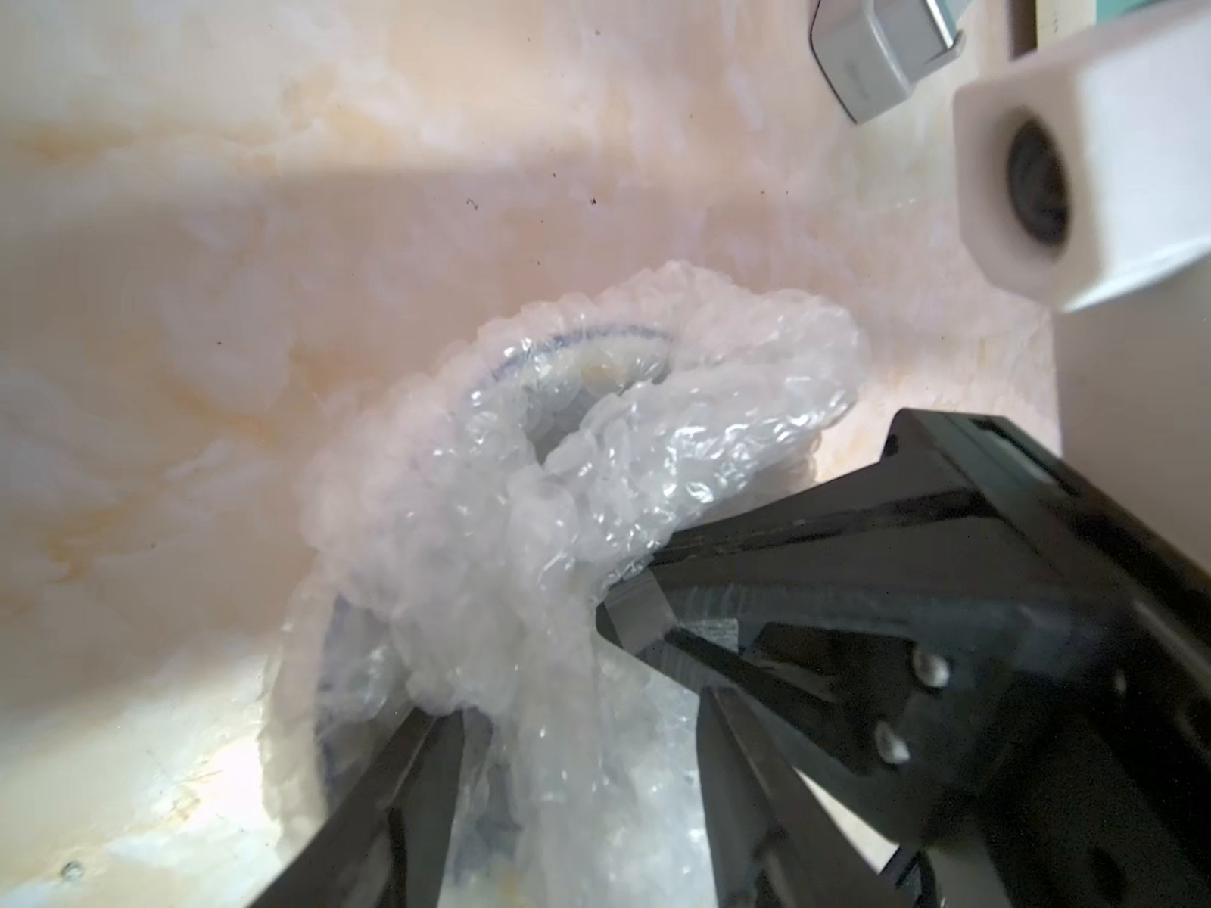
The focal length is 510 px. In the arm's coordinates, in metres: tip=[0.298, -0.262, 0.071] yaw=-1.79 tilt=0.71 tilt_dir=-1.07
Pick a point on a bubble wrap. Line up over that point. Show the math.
Bubble wrap: at (585, 458)
Spot straight below the gripper: (460, 629)
Offset right in the picture: about 0.007 m
Offset up in the picture: about 0.048 m
Picture right, in the arm's axes = (cos(yaw), sin(yaw)) = (cos(-1.79), sin(-1.79)) = (-0.217, -0.976)
Picture up, in the arm's axes = (-sin(yaw), cos(yaw)) = (0.976, -0.217)
Move = offset right * picture right + offset up * picture up = 0.007 * (-0.217, -0.976) + 0.048 * (0.976, -0.217) = (0.045, -0.017) m
Target = tip + move = (0.298, -0.262) + (0.045, -0.017) = (0.343, -0.279) m
Distance to move = sqrt(0.045^2 + (-0.017)^2) = 0.048 m
Already lined up (within 0.02 m)? 0.048 >= 0.02, so no
